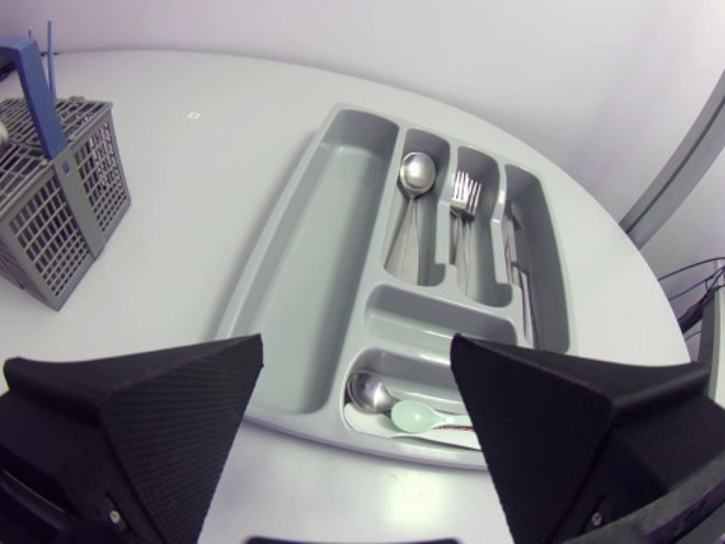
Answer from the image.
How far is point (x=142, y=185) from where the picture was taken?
31.6 centimeters
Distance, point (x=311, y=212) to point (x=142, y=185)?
19.7 centimeters
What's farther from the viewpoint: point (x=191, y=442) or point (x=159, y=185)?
point (x=159, y=185)
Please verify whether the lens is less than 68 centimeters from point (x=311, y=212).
yes
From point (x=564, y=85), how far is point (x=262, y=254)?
67.3 centimeters
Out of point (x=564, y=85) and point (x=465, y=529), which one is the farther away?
point (x=564, y=85)
